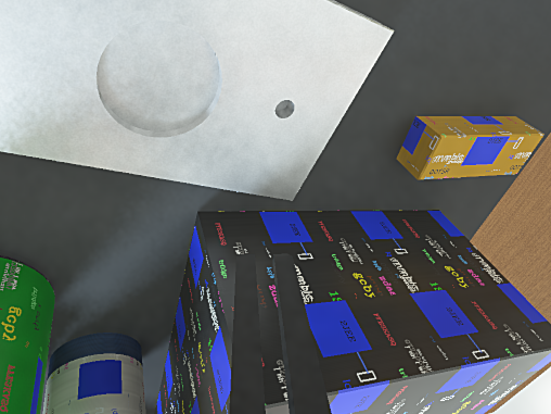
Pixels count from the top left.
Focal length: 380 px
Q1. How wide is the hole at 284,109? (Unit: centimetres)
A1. 0.9 centimeters

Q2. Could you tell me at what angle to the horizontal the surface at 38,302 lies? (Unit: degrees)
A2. 90 degrees

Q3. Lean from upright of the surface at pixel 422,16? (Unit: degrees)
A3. 90 degrees

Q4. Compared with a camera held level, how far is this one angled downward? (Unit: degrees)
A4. 43 degrees

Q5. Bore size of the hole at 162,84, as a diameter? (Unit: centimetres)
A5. 4.6 centimeters

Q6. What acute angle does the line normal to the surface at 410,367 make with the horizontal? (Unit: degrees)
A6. 0 degrees

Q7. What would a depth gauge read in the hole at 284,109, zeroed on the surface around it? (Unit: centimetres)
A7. 0.7 centimeters

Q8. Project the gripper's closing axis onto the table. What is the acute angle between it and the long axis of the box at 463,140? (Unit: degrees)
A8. 8 degrees

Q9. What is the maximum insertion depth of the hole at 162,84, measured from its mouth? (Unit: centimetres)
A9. 0.5 centimeters

